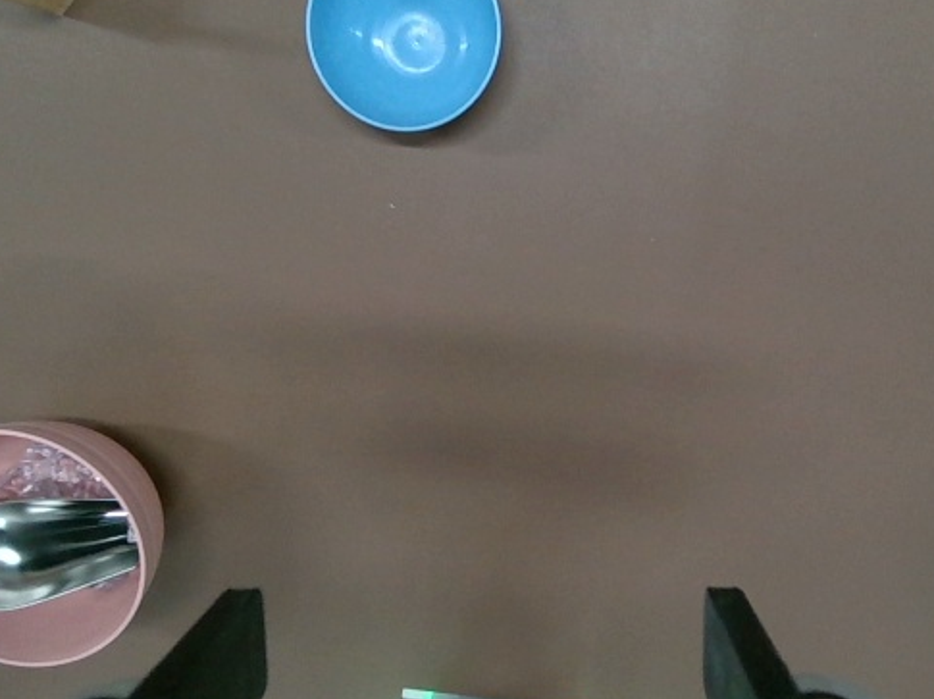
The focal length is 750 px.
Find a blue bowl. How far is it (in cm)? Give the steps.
Location: (401, 14)
Edges: (307, 27), (499, 27)
Span in pixels = 499 - 307 = 192 px
Actual span ≈ 13.3 cm
Depth = focal length * actual span / span in pixels = 750 * 13.3 / 192 = 52.0 cm
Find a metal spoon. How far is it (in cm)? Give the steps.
Location: (8, 553)
Edges: (21, 502), (27, 605)
Span in pixels = sqrt((27 - 21)^2 + (605 - 502)^2) = 103 px
Actual span ≈ 8.6 cm
Depth = focal length * actual span / span in pixels = 750 * 8.6 / 103 = 62.6 cm
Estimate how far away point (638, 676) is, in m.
0.676
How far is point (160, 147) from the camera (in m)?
0.581
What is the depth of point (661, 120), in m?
0.569
